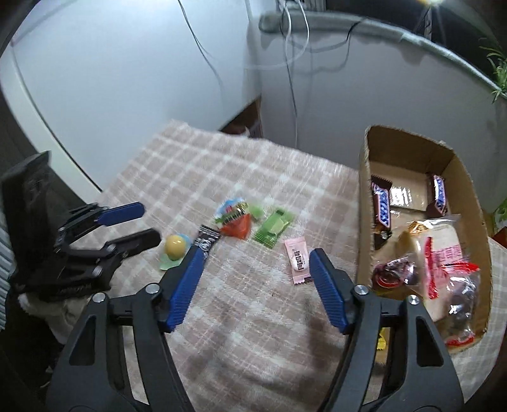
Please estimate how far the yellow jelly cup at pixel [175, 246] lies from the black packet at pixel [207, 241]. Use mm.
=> It's about 36 mm.
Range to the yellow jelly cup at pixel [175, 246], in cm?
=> I'd say 19.6 cm.
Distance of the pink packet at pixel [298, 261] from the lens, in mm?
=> 181 mm or so.
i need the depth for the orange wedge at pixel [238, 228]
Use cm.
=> Approximately 20.4 cm.
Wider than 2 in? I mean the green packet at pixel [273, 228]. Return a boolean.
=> false
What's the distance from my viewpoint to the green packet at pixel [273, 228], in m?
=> Its depth is about 0.205 m.
